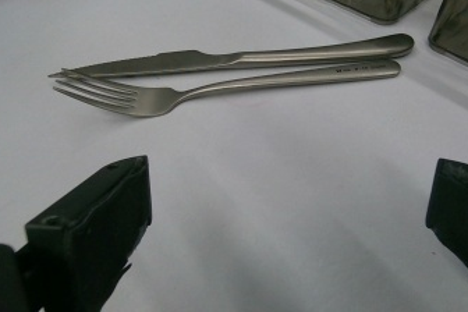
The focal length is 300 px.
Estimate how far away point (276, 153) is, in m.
0.151
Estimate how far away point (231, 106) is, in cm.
17.3
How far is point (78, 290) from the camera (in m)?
0.055
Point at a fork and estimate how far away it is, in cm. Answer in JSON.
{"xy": [128, 99], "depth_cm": 18.4}
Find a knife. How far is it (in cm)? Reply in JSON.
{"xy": [389, 46], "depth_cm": 18.3}
